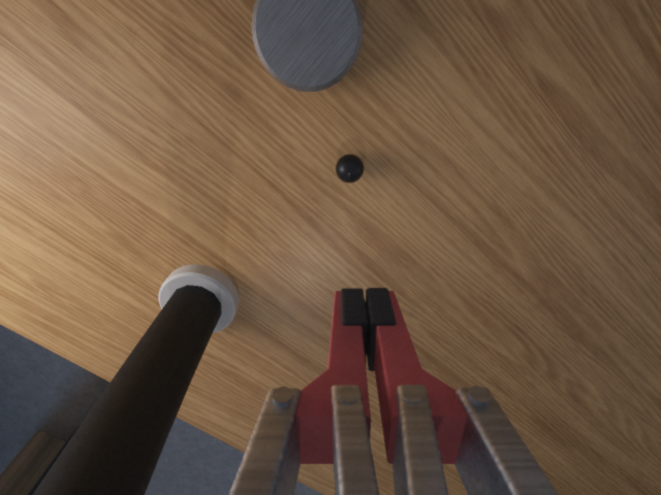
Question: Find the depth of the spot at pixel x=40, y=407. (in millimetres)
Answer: 1961 mm

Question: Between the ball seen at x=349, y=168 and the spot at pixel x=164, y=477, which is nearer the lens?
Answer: the ball seen at x=349, y=168

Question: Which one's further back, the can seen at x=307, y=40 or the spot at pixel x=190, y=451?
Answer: the spot at pixel x=190, y=451

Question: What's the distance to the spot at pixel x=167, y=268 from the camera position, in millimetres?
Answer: 412 mm

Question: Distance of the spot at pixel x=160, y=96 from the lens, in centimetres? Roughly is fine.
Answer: 32 cm

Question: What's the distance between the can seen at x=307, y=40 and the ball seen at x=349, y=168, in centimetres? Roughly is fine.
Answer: 11 cm

